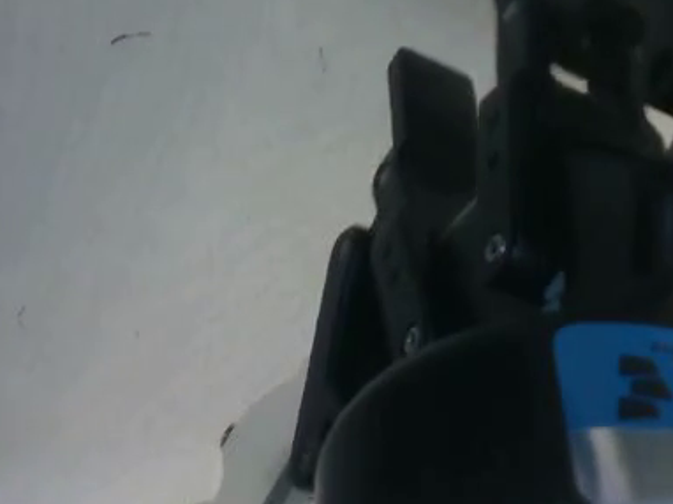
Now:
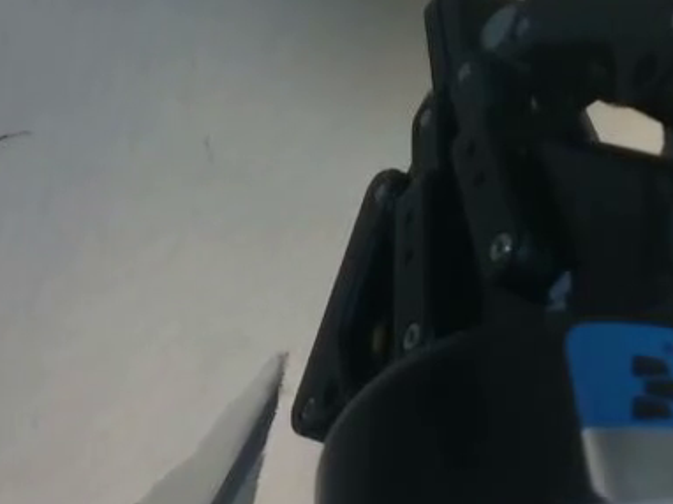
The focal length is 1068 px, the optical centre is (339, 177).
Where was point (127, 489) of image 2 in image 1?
[223, 408]
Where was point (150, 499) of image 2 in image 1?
[246, 420]
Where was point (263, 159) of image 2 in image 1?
[378, 72]
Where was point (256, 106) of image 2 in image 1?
[374, 16]
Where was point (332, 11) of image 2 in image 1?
out of view
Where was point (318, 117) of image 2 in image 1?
[436, 30]
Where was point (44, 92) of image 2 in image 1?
out of view
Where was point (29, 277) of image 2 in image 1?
[139, 183]
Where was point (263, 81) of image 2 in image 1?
out of view
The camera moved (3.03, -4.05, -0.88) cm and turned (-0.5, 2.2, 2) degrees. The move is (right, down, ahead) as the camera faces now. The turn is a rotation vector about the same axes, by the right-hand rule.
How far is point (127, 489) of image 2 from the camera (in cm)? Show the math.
Same point in image 1: (223, 408)
Lens distortion: small
Without the rotation = (223, 408) rotated by (0.5, -2.2, -2) degrees = (190, 404)
Parallax in y = 404 − 489 = -85 px
Pixels from centre = 404 − 177 = 227 px
Depth = (focal length × move down − pixels from centre × move ahead) ÷ parallax = (1068 × (-4.05) − 227 × (-0.88)) ÷ (-85) = (-4325.4 − (-199.76)) ÷ (-85) = -4125.64 ÷ (-85) = 48.5 cm
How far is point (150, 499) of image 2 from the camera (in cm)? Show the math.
Same point in image 1: (246, 420)
Lens distortion: small
Without the rotation = (246, 420) rotated by (0.5, -2.2, -2) degrees = (213, 415)
Parallax in y = 415 − 499 = -84 px
Pixels from centre = 415 − 177 = 238 px
Depth = (focal length × move down − pixels from centre × move ahead) ÷ parallax = (1068 × (-4.05) − 238 × (-0.88)) ÷ (-84) = (-4325.4 − (-209.44)) ÷ (-84) = -4115.96 ÷ (-84) = 49.0 cm
